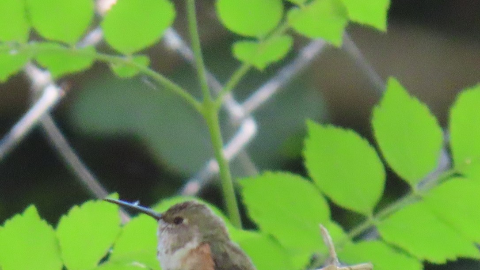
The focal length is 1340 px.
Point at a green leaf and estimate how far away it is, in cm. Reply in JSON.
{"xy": [406, 133], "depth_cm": 42.7}
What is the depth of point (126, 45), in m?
0.425
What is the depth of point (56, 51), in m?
0.425
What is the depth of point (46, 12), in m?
0.418
